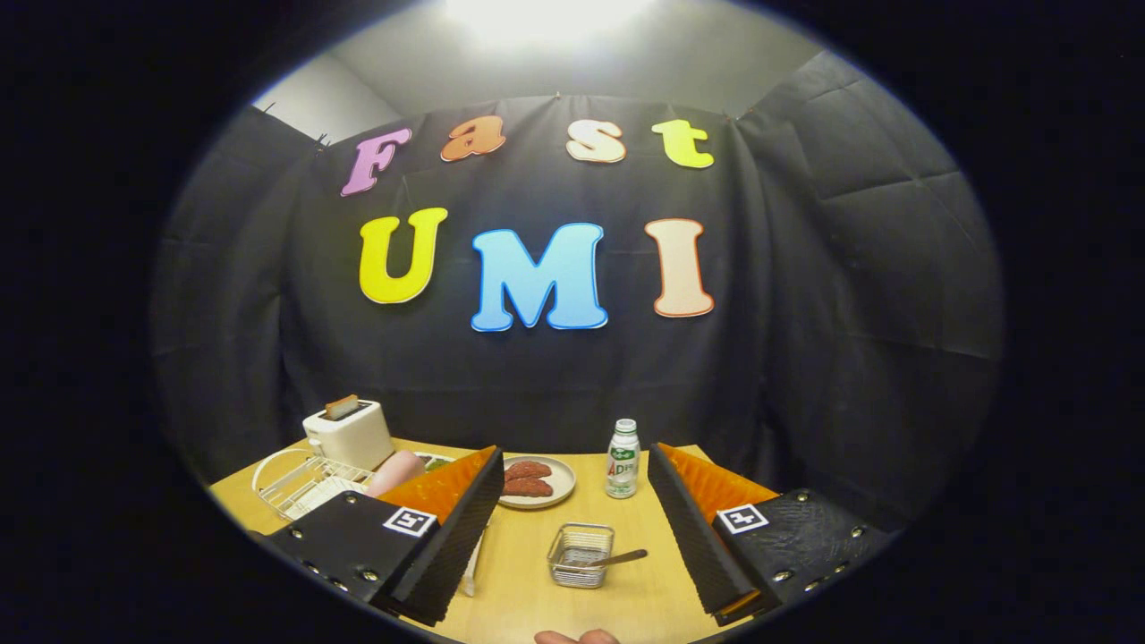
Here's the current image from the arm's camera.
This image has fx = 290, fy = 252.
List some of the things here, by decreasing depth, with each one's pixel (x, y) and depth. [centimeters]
- blue letter M: [566, 266]; 70.6 cm
- yellow letter U: [376, 283]; 68.4 cm
- brown sausage: [523, 469]; 57.2 cm
- white plate: [562, 479]; 55.5 cm
- brown sausage: [522, 487]; 50.1 cm
- white bottle: [624, 447]; 47.1 cm

